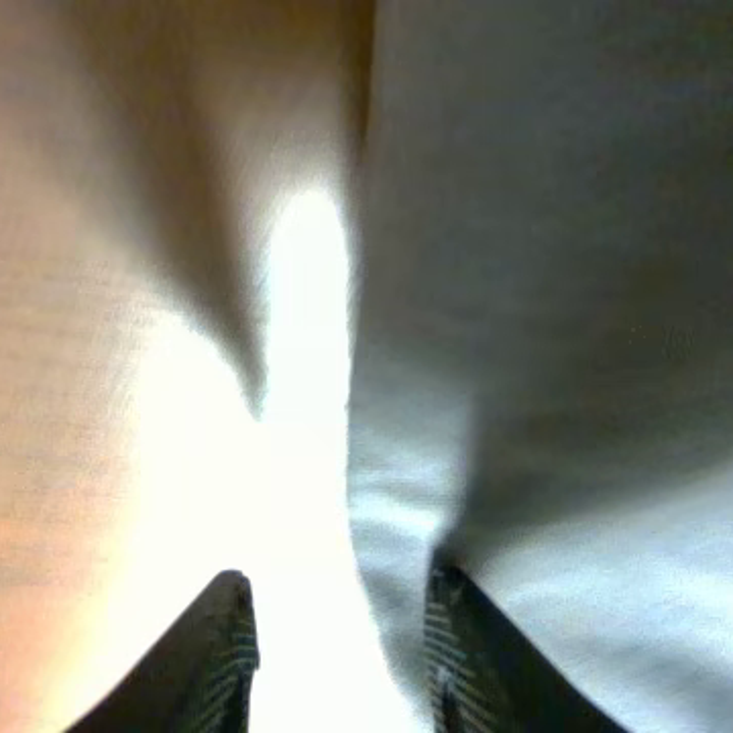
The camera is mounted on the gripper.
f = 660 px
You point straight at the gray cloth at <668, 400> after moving 5 cm right and 2 cm up.
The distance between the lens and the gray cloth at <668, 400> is 10 cm.
